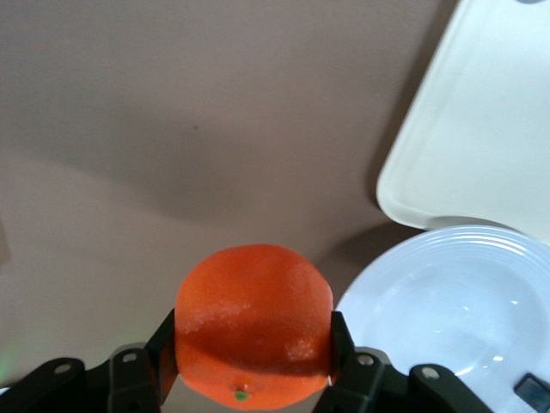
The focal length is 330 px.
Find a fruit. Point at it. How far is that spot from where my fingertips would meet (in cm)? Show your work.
Where the fingertips would meet: at (256, 336), depth ≈ 16.4 cm
Fruit: at (255, 324), depth ≈ 12.1 cm
Forward = object depth - fingertip depth = 12.1 - 16.4 = -4.3 cm
Right of the fingertips ≈ 0.2 cm
Down from the fingertips ≈ -2.0 cm
Straight-line distance = sqrt(forward^2 + right^2 + down^2) = sqrt((-4.3)^2 + 0.2^2 + (-2.0)^2) = 4.7 cm
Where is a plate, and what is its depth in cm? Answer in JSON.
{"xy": [446, 314], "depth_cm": 30.6}
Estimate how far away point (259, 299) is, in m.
0.124
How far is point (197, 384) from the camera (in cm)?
13.1
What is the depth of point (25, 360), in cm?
44.2
